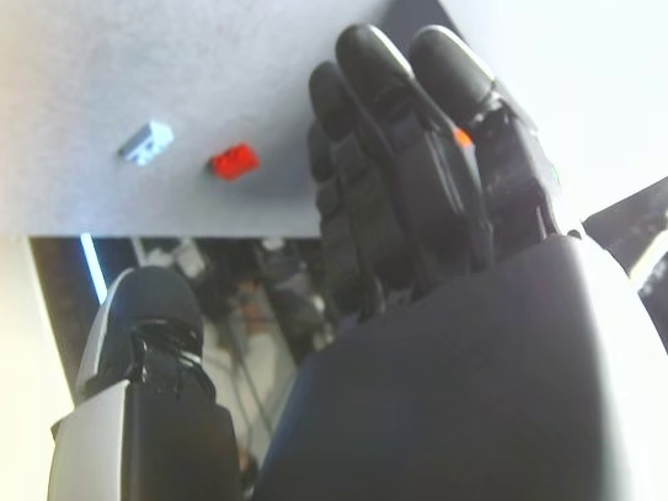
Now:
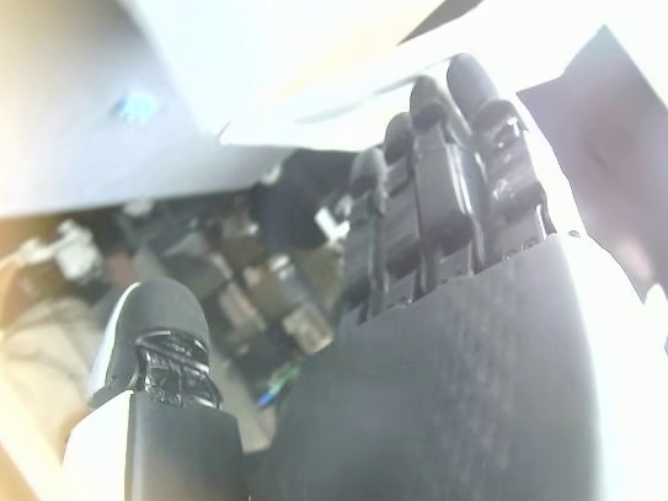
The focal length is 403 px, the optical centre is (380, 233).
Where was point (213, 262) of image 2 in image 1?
[314, 304]
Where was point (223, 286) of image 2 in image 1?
[319, 327]
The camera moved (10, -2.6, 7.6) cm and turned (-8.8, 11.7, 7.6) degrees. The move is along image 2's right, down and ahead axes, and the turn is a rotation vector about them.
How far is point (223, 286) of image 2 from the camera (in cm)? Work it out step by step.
In image 1: (319, 327)
Lens distortion: small
Without the rotation = (319, 327) rotated by (8.8, -11.7, -7.6) degrees = (243, 279)
Disparity in x = 243 - 223 = 20 px
Pixels from centre = 243 - 380 = -137 px
Depth = (focal length * move right - pixels from centre * move ahead) / disparity = (403 * 10 - (-137) * 7.6) / 20 = (4030 - (-1041.2)) / 20 = 5071.2 / 20 = 253.6 cm
